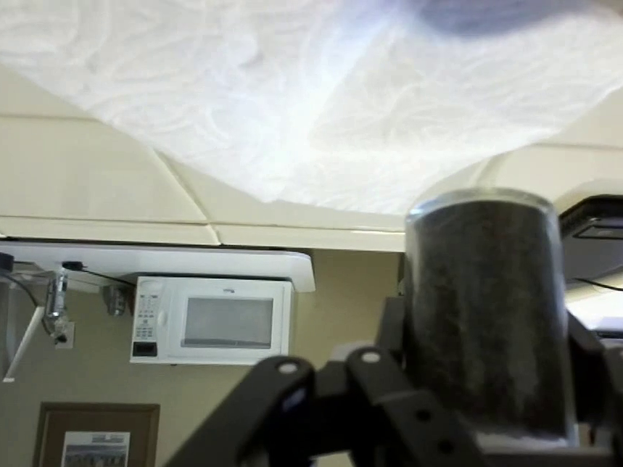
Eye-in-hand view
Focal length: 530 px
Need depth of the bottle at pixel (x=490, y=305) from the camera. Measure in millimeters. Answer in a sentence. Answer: The estimated depth of the bottle at pixel (x=490, y=305) from the camera is 127 millimeters.
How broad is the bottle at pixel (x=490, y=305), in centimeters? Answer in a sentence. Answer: The physical width of the bottle at pixel (x=490, y=305) comes out to 4.1 centimeters.
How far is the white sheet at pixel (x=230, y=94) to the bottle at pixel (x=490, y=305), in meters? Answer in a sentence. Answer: The segment joining the white sheet at pixel (x=230, y=94) and the bottle at pixel (x=490, y=305) has a length of 0.108 meters.
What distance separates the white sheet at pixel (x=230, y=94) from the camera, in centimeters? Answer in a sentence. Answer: The white sheet at pixel (x=230, y=94) is at a depth of 17.1 centimeters.
